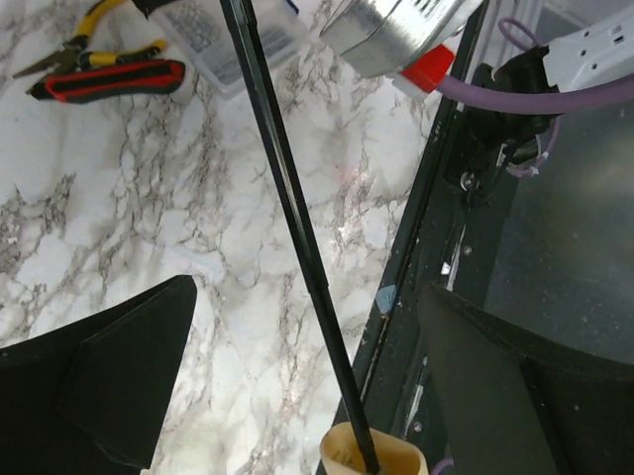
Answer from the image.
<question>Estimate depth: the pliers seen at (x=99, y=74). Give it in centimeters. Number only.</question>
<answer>42.6</answer>
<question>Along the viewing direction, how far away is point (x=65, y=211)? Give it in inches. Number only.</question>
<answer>16.3</answer>
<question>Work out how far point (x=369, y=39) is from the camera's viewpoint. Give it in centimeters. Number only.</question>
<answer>10.7</answer>
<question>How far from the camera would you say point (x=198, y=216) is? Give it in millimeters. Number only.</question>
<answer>451</answer>
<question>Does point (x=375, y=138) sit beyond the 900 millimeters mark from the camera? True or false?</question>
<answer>false</answer>
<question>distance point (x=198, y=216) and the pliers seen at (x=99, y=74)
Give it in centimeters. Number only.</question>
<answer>18.9</answer>
